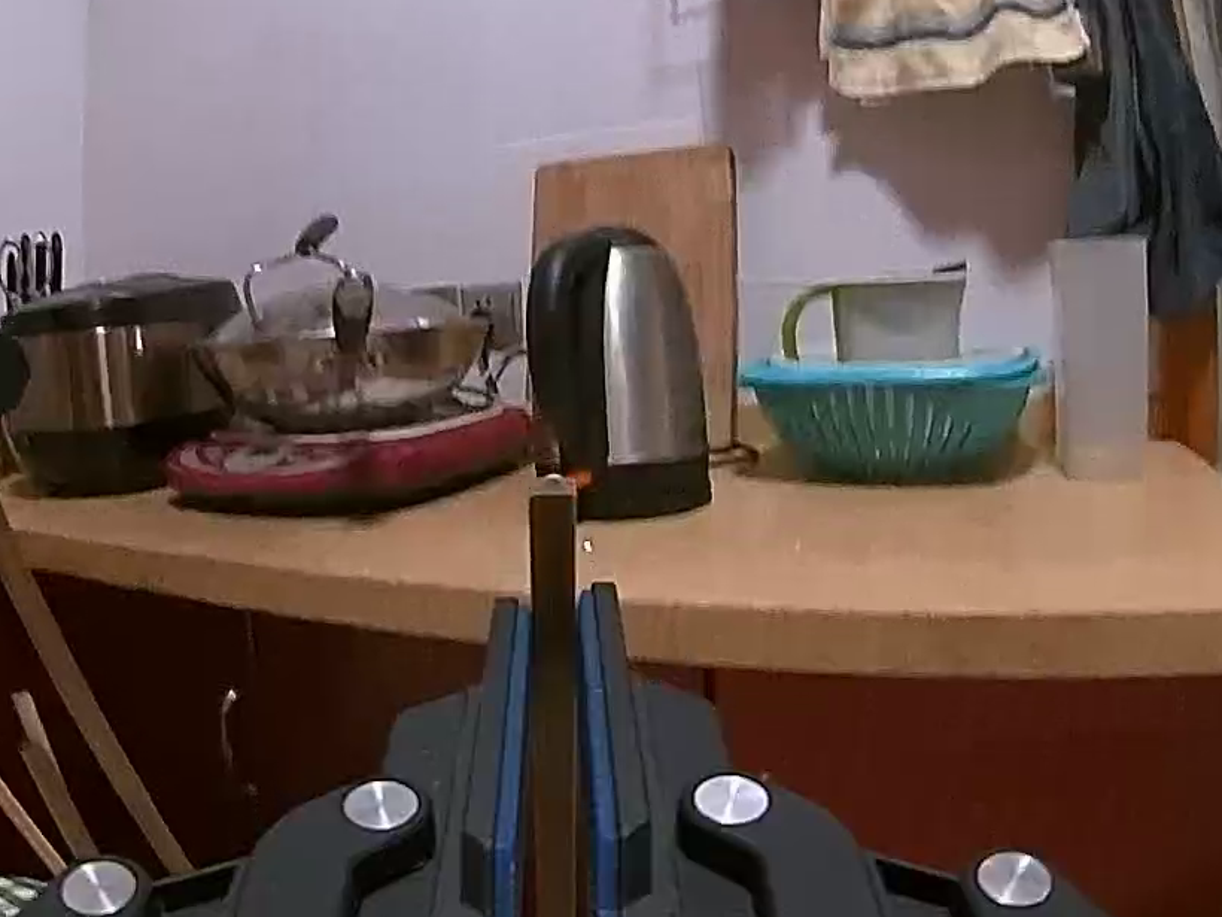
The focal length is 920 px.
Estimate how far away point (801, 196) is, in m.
1.016
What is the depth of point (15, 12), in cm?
136.3
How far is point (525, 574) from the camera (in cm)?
58.5
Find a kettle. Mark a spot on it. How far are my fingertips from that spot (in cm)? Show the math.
Where the fingertips would meet: at (557, 649), depth ≈ 12.9 cm
Kettle: at (613, 351), depth ≈ 70.1 cm
Forward = object depth - fingertip depth = 70.1 - 12.9 = 57.2 cm
Right of the fingertips ≈ 4.8 cm
Down from the fingertips ≈ -7.2 cm
Total distance = √(forward² + right² + down²) = √(57.2² + 4.8² + (-7.2)²) = 57.9 cm
